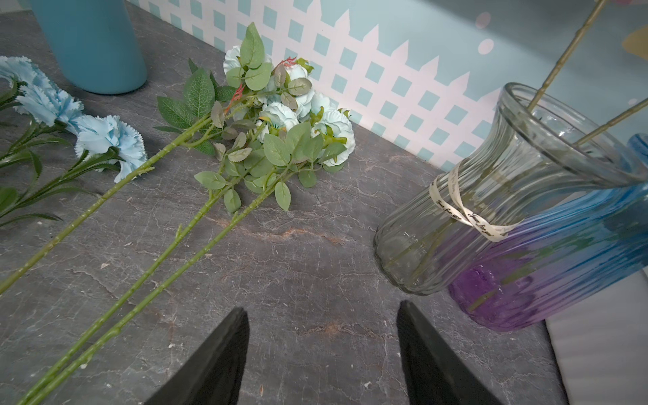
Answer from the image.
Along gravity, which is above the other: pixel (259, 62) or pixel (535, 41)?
It's pixel (535, 41).
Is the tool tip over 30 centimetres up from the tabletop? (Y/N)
N
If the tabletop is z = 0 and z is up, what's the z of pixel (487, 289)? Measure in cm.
It's 5.1 centimetres up.
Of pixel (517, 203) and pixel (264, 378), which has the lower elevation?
It's pixel (264, 378).
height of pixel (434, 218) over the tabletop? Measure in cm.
Its height is 11.1 centimetres.
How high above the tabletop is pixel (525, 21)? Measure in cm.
It's 24.0 centimetres up.
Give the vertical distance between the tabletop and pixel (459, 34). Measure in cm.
Its height is 19.4 centimetres.
